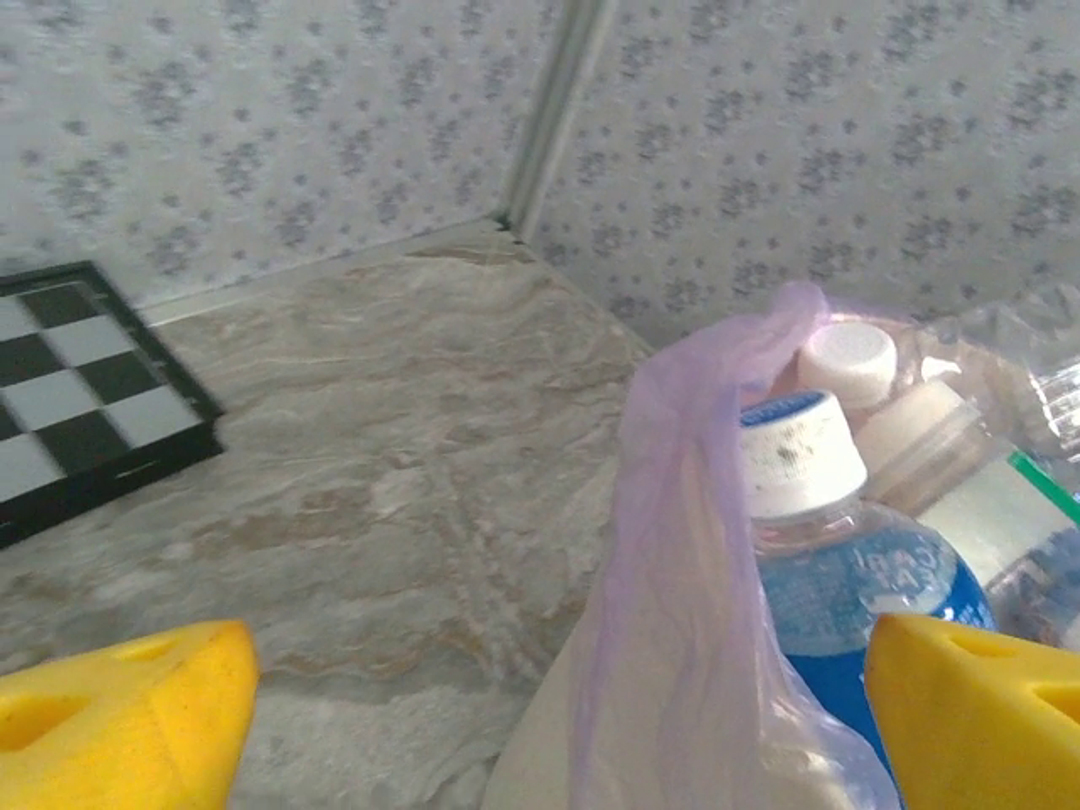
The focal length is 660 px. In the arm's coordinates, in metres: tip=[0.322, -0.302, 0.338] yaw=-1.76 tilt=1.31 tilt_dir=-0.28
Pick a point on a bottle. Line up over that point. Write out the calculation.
Bottle: pixel (849, 358)
Going straight down, the gripper lands: below the picture
Gap right in the picture: about 0.111 m
Gap up in the picture: about 0.136 m
Picture right, in the arm's axes = (cos(yaw), sin(yaw)) = (cos(-1.76), sin(-1.76)) = (-0.188, -0.982)
Picture up, in the arm's axes = (-sin(yaw), cos(yaw)) = (0.982, -0.188)
Move = gap right * picture right + gap up * picture up = 0.111 * (-0.188, -0.982) + 0.136 * (0.982, -0.188) = (0.113, -0.135) m
Goal = tip + move = (0.322, -0.302) + (0.113, -0.135) = (0.435, -0.437) m
Distance to move = sqrt(0.113^2 + (-0.135)^2) = 0.176 m
Lined up already (within 0.02 m)? 0.176 >= 0.02, so no
